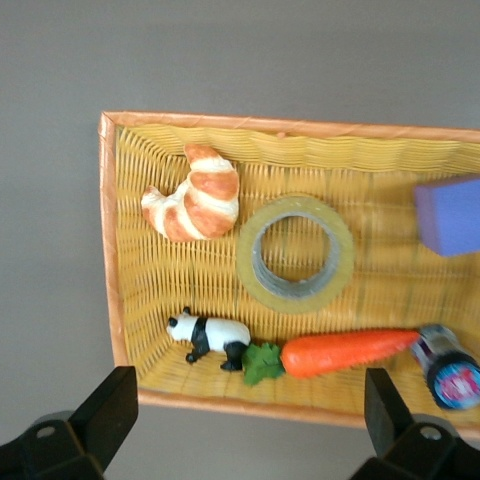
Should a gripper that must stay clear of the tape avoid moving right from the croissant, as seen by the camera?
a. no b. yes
b. yes

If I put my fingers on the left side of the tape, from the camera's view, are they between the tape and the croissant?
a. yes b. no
a. yes

